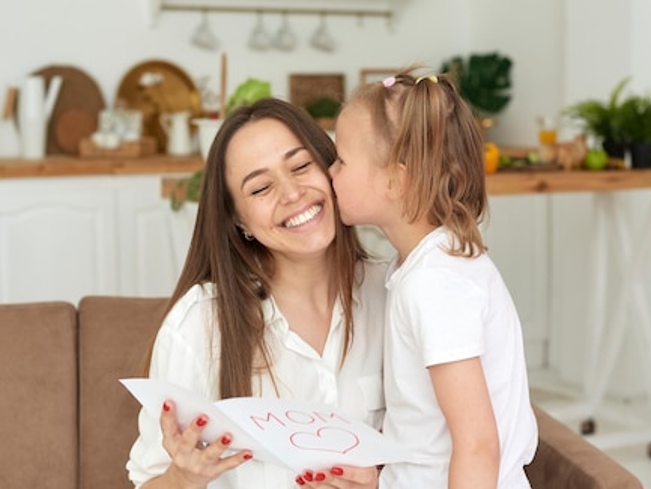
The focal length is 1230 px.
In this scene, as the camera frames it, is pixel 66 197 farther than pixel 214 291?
Yes

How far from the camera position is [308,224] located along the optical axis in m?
1.78

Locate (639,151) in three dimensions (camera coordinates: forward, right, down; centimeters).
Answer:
(398, 102, -30)

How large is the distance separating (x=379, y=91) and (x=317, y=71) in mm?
3884

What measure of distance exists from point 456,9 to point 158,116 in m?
1.51

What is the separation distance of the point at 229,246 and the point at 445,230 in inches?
14.9

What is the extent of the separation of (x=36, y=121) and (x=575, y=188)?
7.15 ft

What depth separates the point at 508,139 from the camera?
5475mm

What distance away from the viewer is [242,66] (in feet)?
17.6

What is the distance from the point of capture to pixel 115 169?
456cm

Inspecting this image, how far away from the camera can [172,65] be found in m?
5.17

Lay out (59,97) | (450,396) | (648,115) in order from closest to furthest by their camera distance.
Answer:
(450,396) < (648,115) < (59,97)

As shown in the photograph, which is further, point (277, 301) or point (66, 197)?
point (66, 197)

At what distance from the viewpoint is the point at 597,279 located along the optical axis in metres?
4.25

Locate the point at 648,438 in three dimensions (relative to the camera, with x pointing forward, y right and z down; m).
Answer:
(4.03, 1.06, 0.64)

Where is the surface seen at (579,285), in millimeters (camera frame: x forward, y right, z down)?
(4942, 1023, 163)

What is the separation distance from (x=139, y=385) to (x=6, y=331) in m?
0.80

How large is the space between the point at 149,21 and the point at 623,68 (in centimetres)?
195

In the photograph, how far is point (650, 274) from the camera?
4589 millimetres

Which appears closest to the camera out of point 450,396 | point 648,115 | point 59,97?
point 450,396

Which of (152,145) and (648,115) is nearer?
(648,115)

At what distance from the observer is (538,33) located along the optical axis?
17.1 feet

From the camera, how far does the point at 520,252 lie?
16.9 feet
